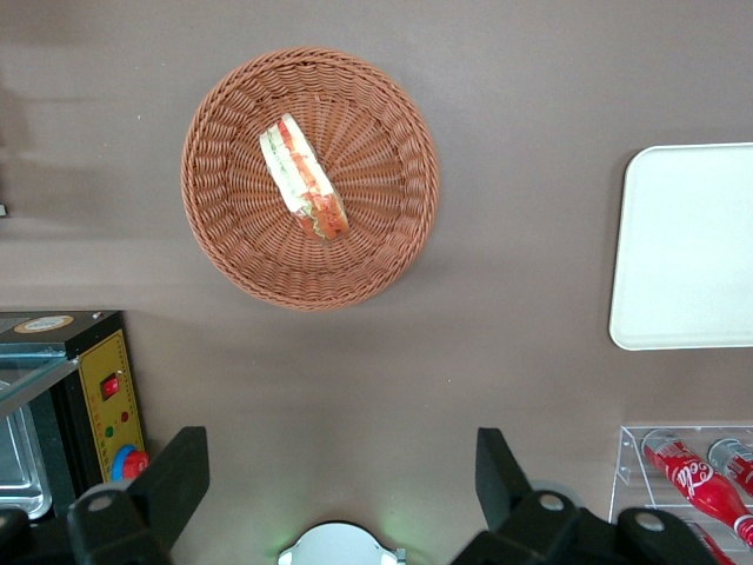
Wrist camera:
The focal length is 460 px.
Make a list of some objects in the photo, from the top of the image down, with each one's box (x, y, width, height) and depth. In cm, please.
brown wicker basket: [181, 48, 258, 263]; 54.6 cm
wrapped sandwich: [259, 114, 89, 128]; 45.3 cm
white tray: [609, 142, 144, 209]; 59.1 cm
black yellow toaster oven: [0, 311, 148, 208]; 52.2 cm
clear plastic bin: [609, 426, 144, 139]; 68.2 cm
red soda bottle: [641, 430, 112, 117]; 55.2 cm

